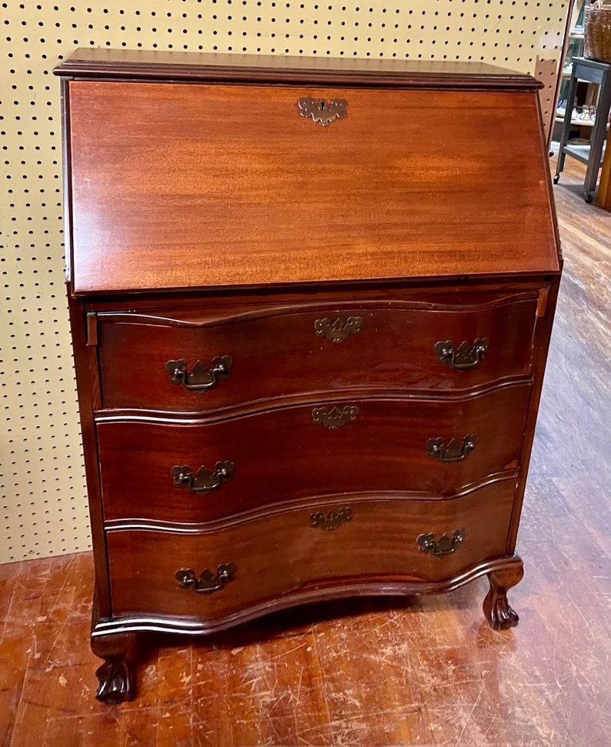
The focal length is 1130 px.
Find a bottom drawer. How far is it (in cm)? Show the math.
Location: (304, 553)
Opposite edges: (113, 581), (507, 522)
Size in the image = √((507 − 113)² + (581 − 522)²) = 398 px
True size ≈ 69.3 cm
Depth = focal length × true size ÷ size in the image = 1130 × 69.3 ÷ 398 = 196.8 cm
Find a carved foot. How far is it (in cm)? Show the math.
Location: (499, 597)
Opposite edges: (495, 629), (509, 566)
Size in the image = √((509 − 495)² + (629 − 566)²) = 65 px
True size ≈ 12.5 cm
Depth = focal length × true size ÷ size in the image = 1130 × 12.5 ÷ 65 = 217.3 cm
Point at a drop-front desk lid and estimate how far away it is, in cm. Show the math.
Location: (298, 172)
Opposite edges: (67, 168), (548, 176)
Size in the image = √((548 − 67)² + (176 − 168)²) = 481 px
True size ≈ 73.8 cm
Depth = focal length × true size ÷ size in the image = 1130 × 73.8 ÷ 481 = 173.4 cm
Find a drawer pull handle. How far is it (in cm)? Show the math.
Location: (199, 373)
Opposite edges: (169, 376), (230, 370)
Size in the image = √((230 − 169)² + (376 − 370)²) = 61 px
True size ≈ 9.3 cm
Depth = focal length × true size ÷ size in the image = 1130 × 9.3 ÷ 61 = 172.3 cm
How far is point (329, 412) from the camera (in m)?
1.833
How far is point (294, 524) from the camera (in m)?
1.923
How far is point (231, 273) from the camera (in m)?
1.674
